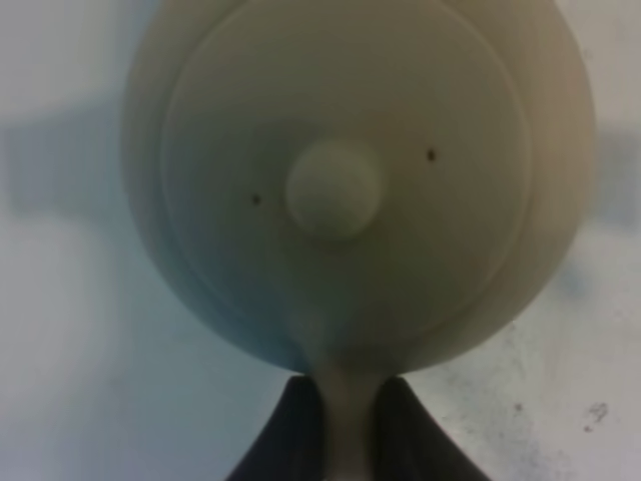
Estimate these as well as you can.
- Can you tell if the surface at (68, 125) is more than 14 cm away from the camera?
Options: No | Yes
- Yes
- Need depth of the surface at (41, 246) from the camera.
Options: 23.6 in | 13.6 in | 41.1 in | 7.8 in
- 7.8 in
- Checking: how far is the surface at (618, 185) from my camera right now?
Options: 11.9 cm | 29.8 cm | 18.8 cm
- 18.8 cm
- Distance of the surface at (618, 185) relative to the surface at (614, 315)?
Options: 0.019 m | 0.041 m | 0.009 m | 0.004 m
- 0.041 m
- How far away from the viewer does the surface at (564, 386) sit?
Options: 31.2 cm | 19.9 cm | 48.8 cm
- 19.9 cm
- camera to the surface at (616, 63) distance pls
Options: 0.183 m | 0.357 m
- 0.183 m
